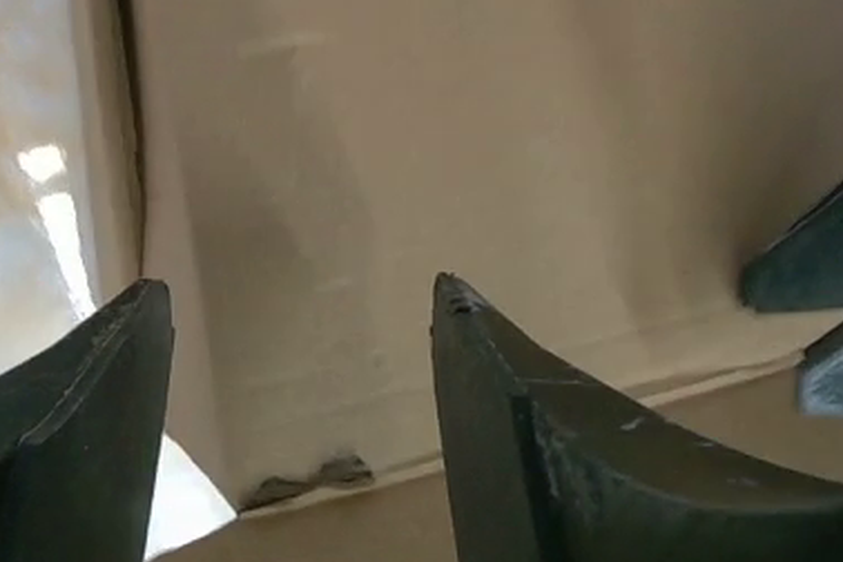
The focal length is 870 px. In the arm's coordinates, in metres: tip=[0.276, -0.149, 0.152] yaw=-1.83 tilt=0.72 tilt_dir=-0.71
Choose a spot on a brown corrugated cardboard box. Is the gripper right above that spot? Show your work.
Brown corrugated cardboard box: at (596, 3)
Going straight down, the gripper lands at: (255, 259)
Offset right in the image ≈ 0.100 m
Offset up in the image ≈ 0.046 m
Image right, in the arm's axes = (cos(yaw), sin(yaw)) = (cos(-1.83), sin(-1.83)) = (-0.256, -0.967)
Image up, in the arm's axes = (-sin(yaw), cos(yaw)) = (0.967, -0.256)
Move = offset right * image right + offset up * image up = 0.100 * (-0.256, -0.967) + 0.046 * (0.967, -0.256) = (0.019, -0.108) m
Goal = tip + move = (0.276, -0.149) + (0.019, -0.108) = (0.295, -0.257) m
Length of the move = sqrt(0.019^2 + (-0.108)^2) = 0.110 m
Lined up (within 0.02 m)? 0.110 >= 0.02, so no
